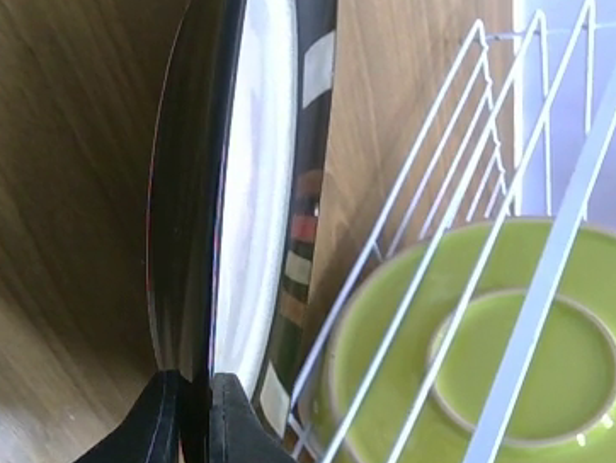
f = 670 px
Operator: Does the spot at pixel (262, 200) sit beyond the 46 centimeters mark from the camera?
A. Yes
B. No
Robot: B. No
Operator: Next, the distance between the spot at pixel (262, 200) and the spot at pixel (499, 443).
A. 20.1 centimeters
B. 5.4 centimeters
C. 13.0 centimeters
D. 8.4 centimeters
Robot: C. 13.0 centimeters
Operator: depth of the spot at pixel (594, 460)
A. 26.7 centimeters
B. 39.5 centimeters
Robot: A. 26.7 centimeters
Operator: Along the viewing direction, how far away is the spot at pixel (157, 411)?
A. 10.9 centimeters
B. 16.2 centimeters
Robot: A. 10.9 centimeters
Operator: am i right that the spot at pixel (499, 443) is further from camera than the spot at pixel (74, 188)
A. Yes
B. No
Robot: A. Yes
